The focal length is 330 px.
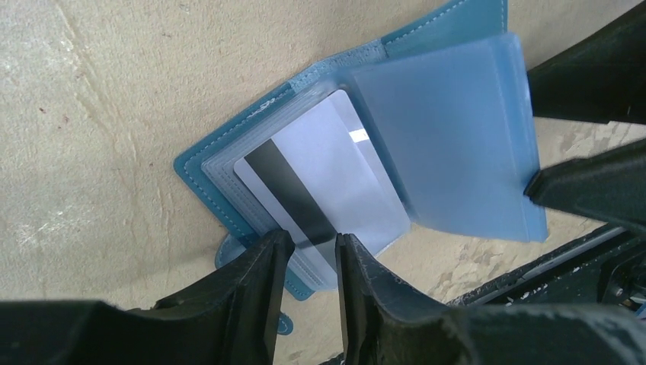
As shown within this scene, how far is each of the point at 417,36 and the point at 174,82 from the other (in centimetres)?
10.4

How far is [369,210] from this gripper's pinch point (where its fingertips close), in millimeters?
32

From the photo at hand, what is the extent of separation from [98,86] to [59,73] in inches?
0.42

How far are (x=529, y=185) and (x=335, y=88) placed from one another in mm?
82

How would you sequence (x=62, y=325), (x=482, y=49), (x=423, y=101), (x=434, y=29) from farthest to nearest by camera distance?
1. (x=434, y=29)
2. (x=423, y=101)
3. (x=482, y=49)
4. (x=62, y=325)

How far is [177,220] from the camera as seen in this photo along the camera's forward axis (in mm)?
139

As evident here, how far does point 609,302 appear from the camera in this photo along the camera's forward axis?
1.149ft

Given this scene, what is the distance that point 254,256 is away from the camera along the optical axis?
0.108 metres

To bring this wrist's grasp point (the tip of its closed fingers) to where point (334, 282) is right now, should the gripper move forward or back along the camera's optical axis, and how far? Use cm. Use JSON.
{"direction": "forward", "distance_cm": 2.2}

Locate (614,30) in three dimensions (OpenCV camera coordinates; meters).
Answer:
(0.116, -0.062, 0.132)

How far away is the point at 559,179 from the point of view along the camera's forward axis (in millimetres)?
111

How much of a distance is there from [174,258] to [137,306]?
0.028m

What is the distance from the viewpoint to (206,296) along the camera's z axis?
7.6cm

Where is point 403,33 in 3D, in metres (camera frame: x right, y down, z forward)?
(0.034, -0.068, 0.147)

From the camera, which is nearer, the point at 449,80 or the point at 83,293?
the point at 449,80

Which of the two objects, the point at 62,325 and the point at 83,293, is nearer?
the point at 62,325

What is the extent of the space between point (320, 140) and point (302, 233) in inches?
1.75

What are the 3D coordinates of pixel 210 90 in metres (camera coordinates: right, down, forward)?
(-0.045, -0.036, 0.126)

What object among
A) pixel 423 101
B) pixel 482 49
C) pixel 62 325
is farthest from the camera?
pixel 423 101

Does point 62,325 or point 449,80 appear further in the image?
point 449,80

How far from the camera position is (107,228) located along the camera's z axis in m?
0.129

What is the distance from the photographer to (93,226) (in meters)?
0.126

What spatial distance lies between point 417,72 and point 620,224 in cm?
9.0

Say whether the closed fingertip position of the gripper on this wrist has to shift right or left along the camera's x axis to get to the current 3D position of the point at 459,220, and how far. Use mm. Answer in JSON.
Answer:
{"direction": "right", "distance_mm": 67}

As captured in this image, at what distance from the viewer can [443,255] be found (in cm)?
22.4

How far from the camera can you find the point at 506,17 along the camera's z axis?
0.170m

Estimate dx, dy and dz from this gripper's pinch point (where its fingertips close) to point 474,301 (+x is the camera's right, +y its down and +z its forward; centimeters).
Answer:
(12.7, 7.1, 11.6)
